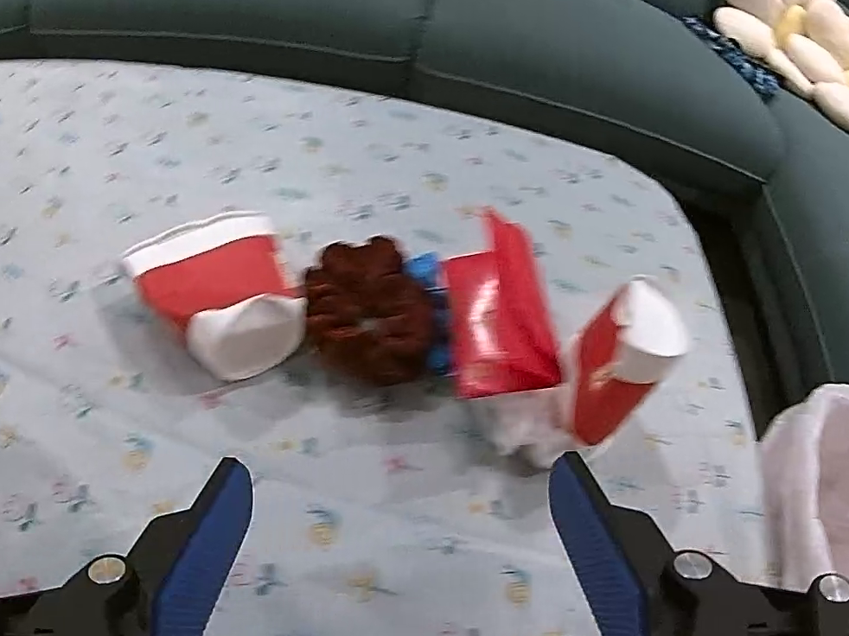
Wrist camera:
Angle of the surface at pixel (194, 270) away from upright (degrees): 84
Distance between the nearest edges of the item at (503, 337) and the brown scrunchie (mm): 10
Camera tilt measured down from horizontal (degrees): 53
